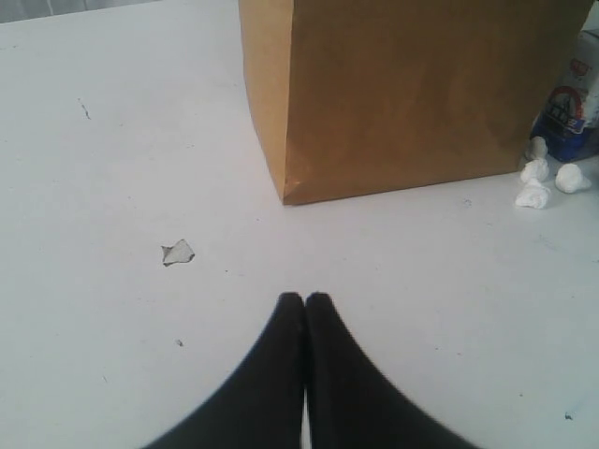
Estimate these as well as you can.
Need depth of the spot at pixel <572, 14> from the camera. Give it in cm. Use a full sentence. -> The depth of the spot at pixel <572, 14> is 29.6 cm.
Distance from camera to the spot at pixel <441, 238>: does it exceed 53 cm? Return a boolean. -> false
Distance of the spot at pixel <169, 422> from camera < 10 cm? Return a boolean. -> false
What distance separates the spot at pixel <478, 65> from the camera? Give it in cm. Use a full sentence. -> The spot at pixel <478, 65> sits 30.5 cm from the camera.
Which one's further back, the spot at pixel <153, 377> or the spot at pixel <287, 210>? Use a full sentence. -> Of the two, the spot at pixel <153, 377> and the spot at pixel <287, 210>, the farther is the spot at pixel <287, 210>.
